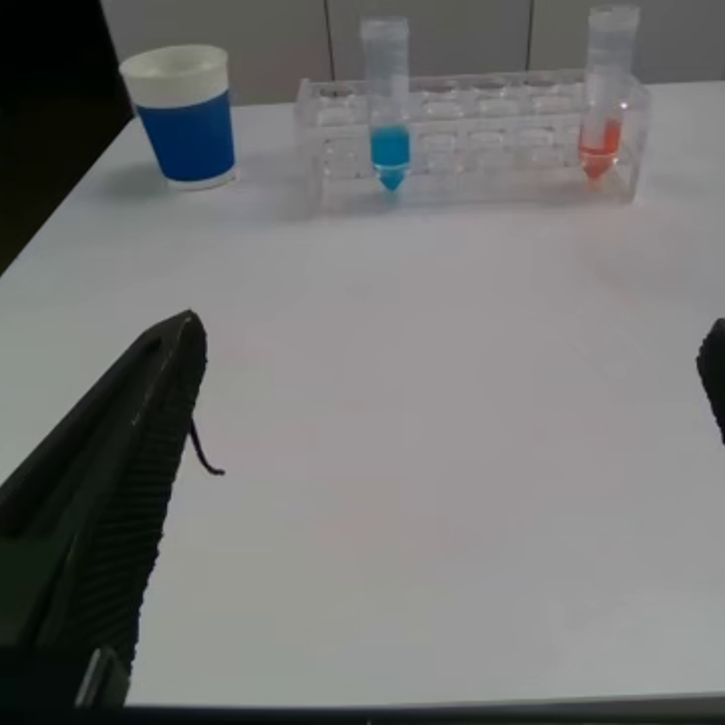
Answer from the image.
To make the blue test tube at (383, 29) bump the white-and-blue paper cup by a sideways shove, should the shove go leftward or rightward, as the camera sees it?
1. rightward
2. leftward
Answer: 2. leftward
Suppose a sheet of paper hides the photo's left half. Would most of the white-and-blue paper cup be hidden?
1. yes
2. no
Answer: 1. yes
